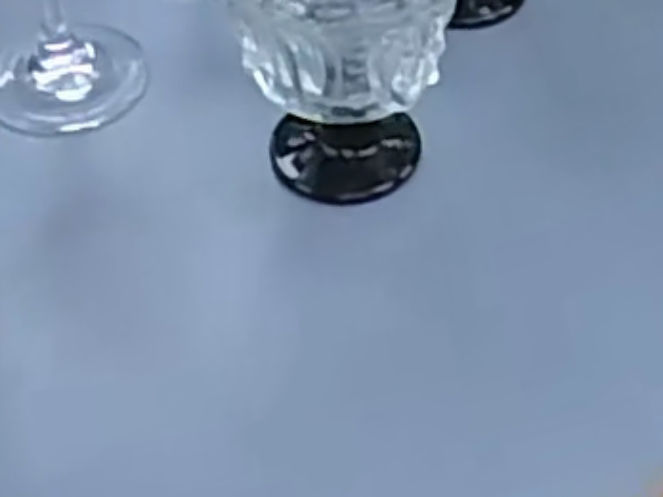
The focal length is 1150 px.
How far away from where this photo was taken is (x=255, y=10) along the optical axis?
41.5cm

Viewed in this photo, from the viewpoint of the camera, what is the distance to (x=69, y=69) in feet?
1.618

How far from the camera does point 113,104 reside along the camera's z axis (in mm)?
509

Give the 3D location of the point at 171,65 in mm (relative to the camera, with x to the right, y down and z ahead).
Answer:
(-71, -82, 512)

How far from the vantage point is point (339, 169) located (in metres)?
0.462

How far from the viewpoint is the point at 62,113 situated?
51.1 centimetres

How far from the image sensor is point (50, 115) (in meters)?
0.507

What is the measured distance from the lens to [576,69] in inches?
27.98

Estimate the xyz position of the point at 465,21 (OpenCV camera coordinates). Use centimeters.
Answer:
(6.4, -10.8, 53.6)

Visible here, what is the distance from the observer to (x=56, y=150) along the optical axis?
19.43 inches

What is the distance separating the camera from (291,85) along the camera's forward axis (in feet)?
1.347
